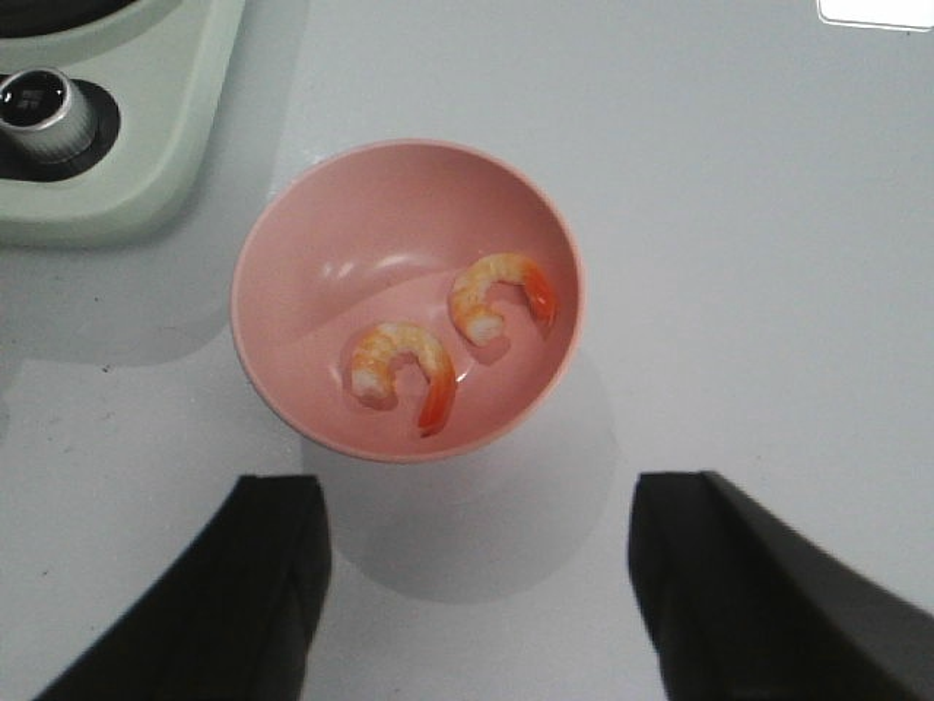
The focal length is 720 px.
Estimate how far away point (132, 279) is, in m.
0.343
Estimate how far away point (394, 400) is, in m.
0.309
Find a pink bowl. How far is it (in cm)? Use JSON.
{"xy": [361, 247], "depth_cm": 32.1}
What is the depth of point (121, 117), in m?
0.304
